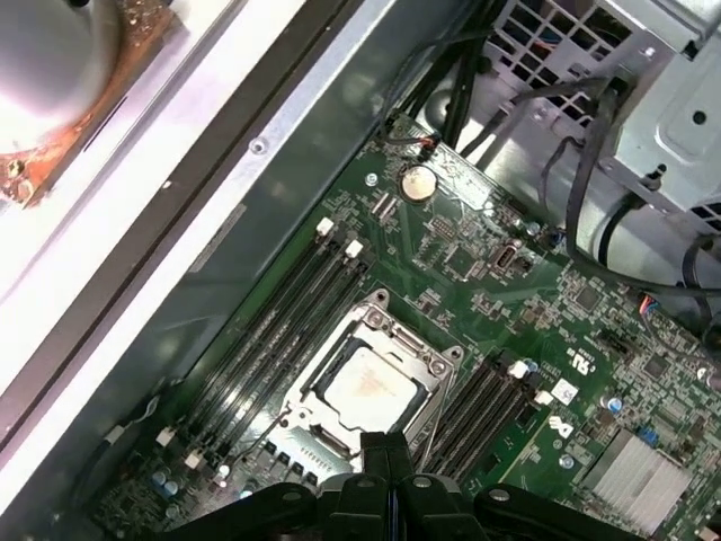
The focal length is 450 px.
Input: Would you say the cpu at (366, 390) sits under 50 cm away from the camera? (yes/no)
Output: yes
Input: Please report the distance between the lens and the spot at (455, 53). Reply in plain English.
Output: It's about 28.0 cm away.
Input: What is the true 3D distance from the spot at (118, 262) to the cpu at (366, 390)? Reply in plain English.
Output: Around 17.2 cm.
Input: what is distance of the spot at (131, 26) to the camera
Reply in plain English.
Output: I'd say 27.8 cm.
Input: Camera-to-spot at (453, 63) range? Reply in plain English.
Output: Approximately 28.1 cm.
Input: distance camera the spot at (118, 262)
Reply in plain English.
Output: 11.4 cm, roughly.
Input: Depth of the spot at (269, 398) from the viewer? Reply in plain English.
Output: Depth: 26.3 cm.
